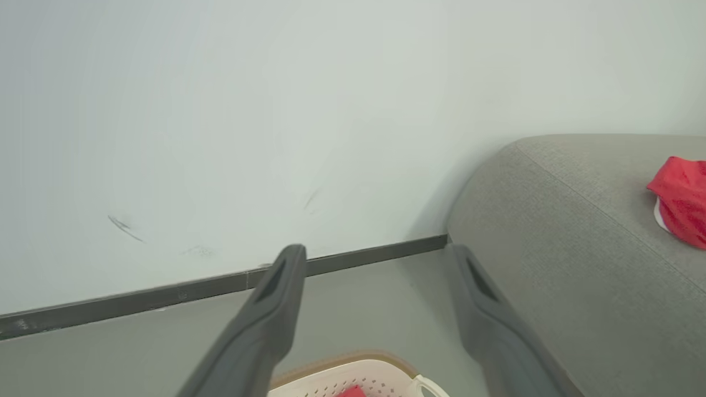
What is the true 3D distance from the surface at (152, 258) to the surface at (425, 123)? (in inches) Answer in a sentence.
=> I'd say 17.8 inches.
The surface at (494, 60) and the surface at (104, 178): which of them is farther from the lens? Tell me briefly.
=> The surface at (494, 60), by depth.
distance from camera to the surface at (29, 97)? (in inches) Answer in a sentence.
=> That's 13.3 inches.
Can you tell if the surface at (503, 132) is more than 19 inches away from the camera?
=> Yes
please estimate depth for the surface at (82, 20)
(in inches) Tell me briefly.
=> Roughly 12.4 inches from the viewpoint.
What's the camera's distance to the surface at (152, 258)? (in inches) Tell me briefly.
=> Somewhere near 20.4 inches.
